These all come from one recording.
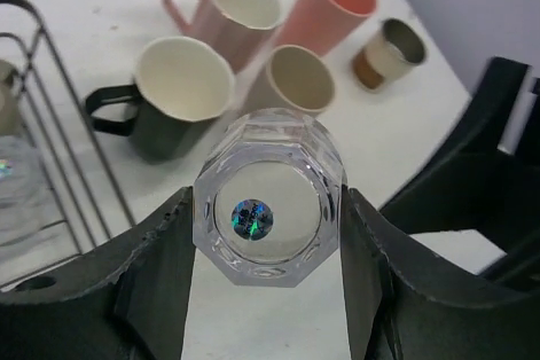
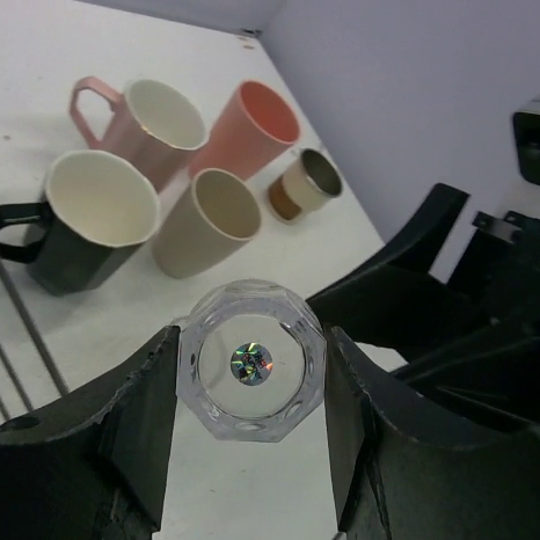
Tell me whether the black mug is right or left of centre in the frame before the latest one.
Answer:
Left
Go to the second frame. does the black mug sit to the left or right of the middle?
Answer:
Left
